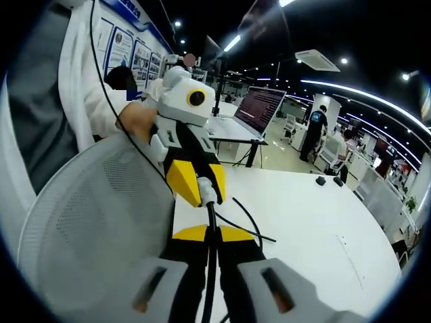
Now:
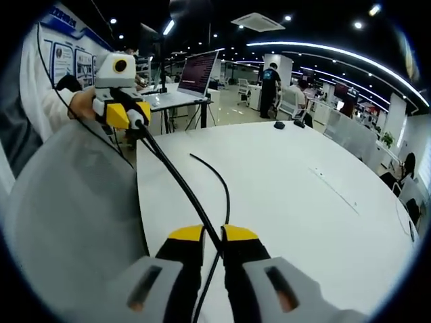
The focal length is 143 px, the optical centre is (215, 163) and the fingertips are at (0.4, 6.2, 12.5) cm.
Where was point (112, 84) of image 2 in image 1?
[181, 117]
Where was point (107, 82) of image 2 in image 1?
[176, 113]
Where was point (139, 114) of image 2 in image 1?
[212, 188]
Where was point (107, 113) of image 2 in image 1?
[170, 173]
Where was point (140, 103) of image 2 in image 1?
[214, 168]
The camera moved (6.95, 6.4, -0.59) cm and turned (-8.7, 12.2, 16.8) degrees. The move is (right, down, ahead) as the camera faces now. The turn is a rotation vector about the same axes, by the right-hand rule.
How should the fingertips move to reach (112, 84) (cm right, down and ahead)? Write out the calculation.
In image 1: (181, 117)
Lens distortion: too large to triangulate
Estimated depth ≈ 16.6 cm
Right of the camera ≈ -17.2 cm
Down from the camera ≈ -13.2 cm
From the fingertips = (right, down, depth) - fingertips = (-17.2, -13.2, 16.6) - (0.4, 6.2, 12.5) = (-17.6, -19.4, 4.1) cm
Between the fingers? no
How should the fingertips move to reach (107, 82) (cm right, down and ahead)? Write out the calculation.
In image 1: (176, 113)
Lens distortion: too large to triangulate
Estimated depth ≈ 15.7 cm
Right of the camera ≈ -17.8 cm
Down from the camera ≈ -13.4 cm
From the fingertips = (right, down, depth) - fingertips = (-17.8, -13.4, 15.7) - (0.4, 6.2, 12.5) = (-18.2, -19.6, 3.2) cm
Between the fingers? no
